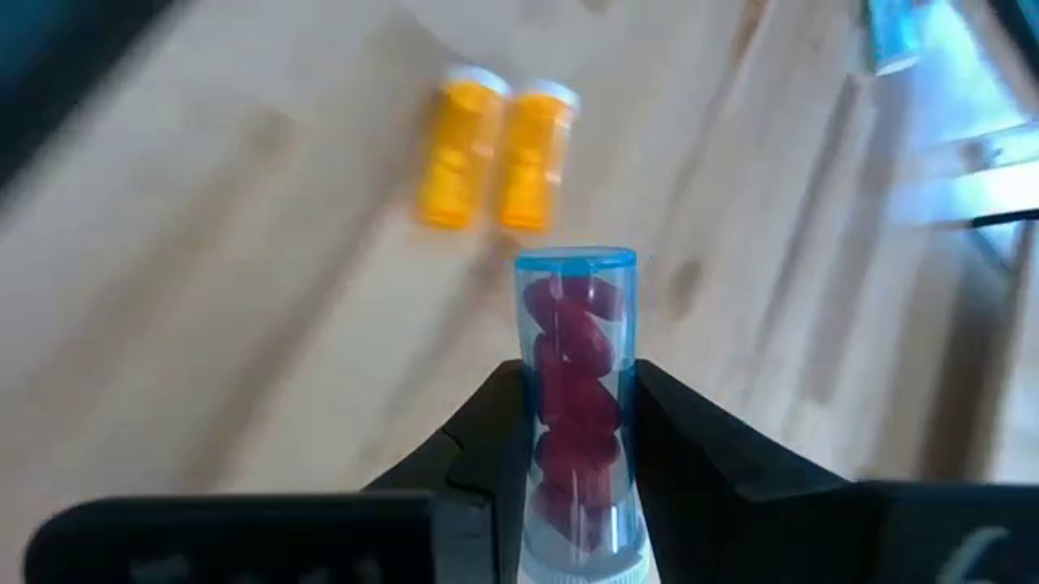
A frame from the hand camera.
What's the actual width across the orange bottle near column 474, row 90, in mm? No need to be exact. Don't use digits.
Twenty-seven millimetres
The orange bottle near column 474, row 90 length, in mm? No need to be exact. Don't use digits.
Sixty-four millimetres
